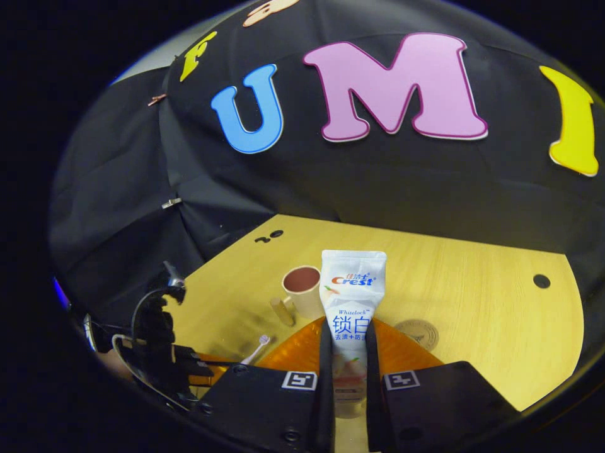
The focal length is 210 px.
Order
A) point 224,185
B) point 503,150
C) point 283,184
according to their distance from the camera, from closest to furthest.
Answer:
1. point 503,150
2. point 283,184
3. point 224,185

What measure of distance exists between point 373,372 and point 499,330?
352mm

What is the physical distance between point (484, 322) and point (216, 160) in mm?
1053

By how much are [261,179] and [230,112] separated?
1.014 feet

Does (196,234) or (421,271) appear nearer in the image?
(421,271)

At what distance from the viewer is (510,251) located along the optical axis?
32.4 centimetres

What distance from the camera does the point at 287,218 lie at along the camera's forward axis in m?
0.857

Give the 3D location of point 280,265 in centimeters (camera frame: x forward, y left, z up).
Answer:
(58.1, 6.6, -12.7)

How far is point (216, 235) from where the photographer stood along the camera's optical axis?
1006mm

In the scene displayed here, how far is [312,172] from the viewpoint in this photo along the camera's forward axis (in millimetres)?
589

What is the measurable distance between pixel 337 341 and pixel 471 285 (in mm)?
388

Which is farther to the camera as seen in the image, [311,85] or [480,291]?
[311,85]

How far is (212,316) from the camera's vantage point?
45.3cm

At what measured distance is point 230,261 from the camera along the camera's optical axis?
26.59 inches

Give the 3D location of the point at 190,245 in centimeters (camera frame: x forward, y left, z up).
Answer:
(100.9, 63.7, -11.3)

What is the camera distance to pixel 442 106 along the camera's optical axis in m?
0.261

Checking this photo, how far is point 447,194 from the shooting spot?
391 millimetres
